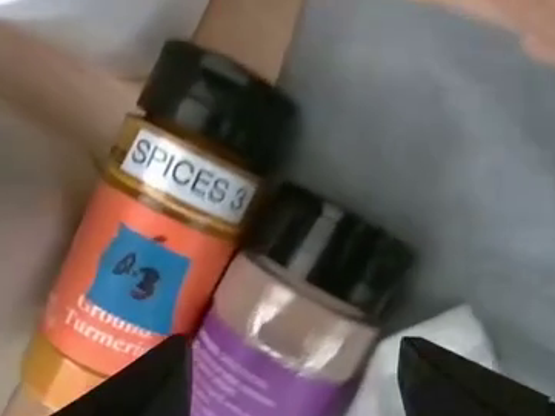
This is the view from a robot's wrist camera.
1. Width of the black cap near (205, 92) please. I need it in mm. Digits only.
21
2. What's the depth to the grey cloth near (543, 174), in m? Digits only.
0.135
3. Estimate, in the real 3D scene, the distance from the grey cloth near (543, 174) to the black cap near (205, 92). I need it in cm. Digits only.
9.4
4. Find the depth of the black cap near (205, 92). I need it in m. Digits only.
0.131
